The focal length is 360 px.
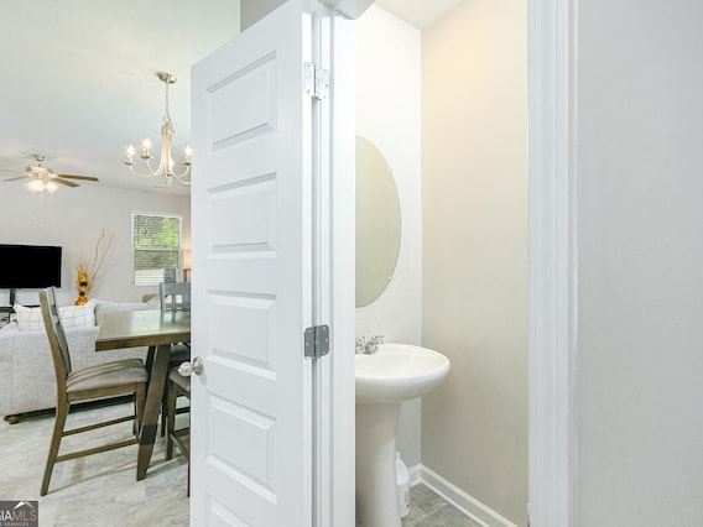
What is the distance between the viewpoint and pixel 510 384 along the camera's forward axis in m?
1.65

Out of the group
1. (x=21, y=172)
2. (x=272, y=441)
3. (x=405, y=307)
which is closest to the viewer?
(x=272, y=441)

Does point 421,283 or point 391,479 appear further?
point 421,283

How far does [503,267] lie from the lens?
1.68 metres

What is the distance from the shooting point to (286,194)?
1093 mm

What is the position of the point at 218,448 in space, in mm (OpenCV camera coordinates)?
(-483, 672, 1328)

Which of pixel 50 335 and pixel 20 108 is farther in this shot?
pixel 20 108

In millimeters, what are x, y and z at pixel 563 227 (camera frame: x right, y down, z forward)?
(300, -52, 512)

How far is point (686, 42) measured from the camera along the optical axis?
1.47ft

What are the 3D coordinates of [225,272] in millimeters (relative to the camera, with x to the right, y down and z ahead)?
(-443, 33, 1291)

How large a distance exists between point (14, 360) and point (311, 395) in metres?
3.14

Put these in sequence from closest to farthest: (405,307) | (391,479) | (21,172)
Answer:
(391,479), (405,307), (21,172)

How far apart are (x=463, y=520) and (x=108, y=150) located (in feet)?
17.8

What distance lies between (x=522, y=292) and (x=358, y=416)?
90 cm

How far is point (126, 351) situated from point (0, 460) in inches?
44.0

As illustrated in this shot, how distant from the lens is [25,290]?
6006 mm

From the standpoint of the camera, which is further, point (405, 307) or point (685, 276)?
point (405, 307)

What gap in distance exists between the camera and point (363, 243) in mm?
1849

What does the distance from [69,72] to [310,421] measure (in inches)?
133

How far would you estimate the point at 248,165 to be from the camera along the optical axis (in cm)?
121

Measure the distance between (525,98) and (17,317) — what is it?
409 cm

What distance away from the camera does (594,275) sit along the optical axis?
50cm

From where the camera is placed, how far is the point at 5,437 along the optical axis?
8.83 feet
